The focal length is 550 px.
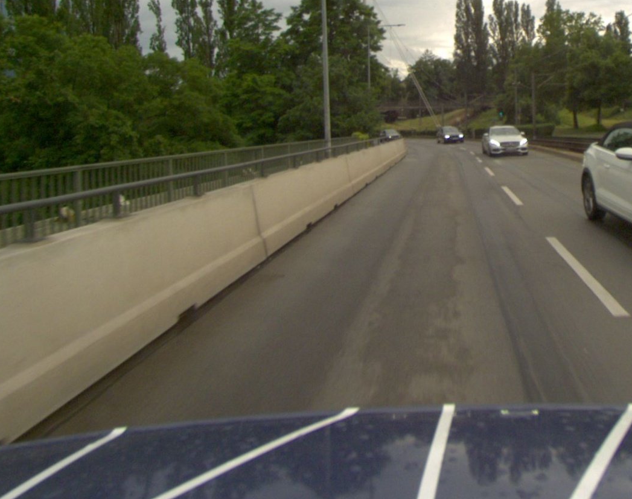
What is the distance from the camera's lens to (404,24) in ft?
148

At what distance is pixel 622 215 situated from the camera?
6.29m

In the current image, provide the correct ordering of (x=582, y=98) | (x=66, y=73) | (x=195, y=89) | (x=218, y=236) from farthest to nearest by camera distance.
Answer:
(x=582, y=98) → (x=195, y=89) → (x=66, y=73) → (x=218, y=236)

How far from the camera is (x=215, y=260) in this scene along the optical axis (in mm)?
5902

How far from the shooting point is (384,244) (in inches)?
313

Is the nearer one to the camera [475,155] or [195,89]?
[475,155]

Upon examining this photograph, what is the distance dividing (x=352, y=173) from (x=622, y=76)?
5701 cm

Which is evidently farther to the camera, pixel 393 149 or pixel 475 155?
pixel 475 155

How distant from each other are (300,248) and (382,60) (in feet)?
176

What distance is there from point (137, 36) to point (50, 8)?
1008cm

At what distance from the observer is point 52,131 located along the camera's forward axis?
30.1m

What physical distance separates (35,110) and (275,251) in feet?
82.7

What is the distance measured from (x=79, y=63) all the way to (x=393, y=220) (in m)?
24.4

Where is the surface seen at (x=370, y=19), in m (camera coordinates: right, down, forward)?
(5.12, -21.82, 50.50)

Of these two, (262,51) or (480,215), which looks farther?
(262,51)

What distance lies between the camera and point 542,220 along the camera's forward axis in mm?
8686

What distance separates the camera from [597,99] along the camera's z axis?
5690 centimetres

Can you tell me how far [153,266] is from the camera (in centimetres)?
484

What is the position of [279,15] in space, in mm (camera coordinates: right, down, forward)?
(-3225, -20968, 49180)

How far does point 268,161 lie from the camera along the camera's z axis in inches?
554

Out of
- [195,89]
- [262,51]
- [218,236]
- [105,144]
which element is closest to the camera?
[218,236]

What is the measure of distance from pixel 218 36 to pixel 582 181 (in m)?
78.7

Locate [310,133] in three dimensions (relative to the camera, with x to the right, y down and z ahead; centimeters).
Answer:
(-17, -841, 4084)
